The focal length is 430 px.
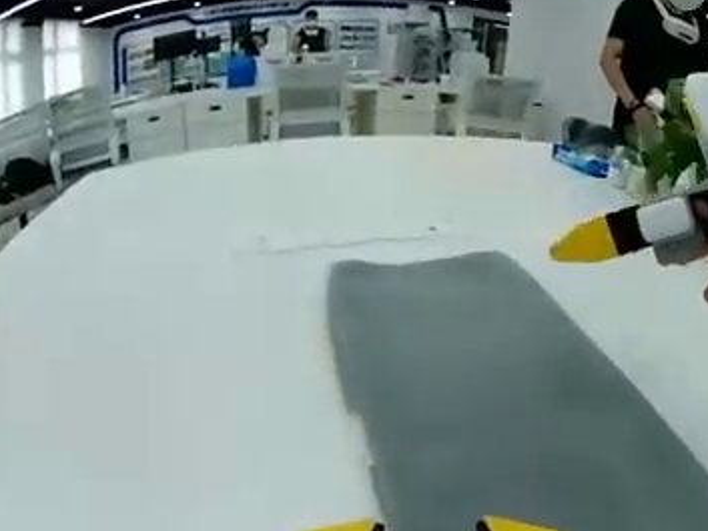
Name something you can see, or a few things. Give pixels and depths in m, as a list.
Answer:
- white table (123, 363): 0.303 m

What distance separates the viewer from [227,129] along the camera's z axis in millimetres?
2470

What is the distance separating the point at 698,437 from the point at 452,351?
199 millimetres

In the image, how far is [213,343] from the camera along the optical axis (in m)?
0.322

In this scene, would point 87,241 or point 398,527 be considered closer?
point 398,527

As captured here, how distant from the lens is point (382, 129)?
2.650 m

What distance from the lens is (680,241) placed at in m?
0.199

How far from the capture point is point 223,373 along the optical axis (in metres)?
0.292

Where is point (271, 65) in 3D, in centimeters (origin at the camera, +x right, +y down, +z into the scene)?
(-66.2, -146.9, 285.5)

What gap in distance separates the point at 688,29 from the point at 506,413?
1.721 meters

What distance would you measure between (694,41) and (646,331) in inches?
60.84

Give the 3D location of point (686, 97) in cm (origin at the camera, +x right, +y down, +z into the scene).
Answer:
(19.1, -11.5, 18.6)

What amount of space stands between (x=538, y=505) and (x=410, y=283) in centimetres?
24.0

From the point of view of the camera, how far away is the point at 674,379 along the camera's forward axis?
0.261 m

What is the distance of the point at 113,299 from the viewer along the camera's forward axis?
390mm

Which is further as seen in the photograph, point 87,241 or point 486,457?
point 87,241

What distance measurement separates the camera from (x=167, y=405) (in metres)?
0.264

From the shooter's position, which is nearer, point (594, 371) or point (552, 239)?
point (594, 371)
